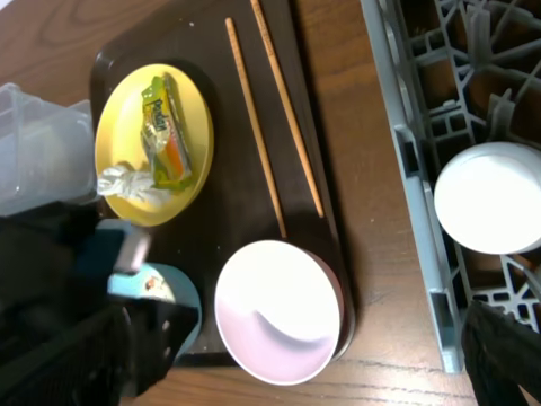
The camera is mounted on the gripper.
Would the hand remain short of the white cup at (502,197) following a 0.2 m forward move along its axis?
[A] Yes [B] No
[B]
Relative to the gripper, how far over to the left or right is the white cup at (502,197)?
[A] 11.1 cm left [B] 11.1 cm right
[B]
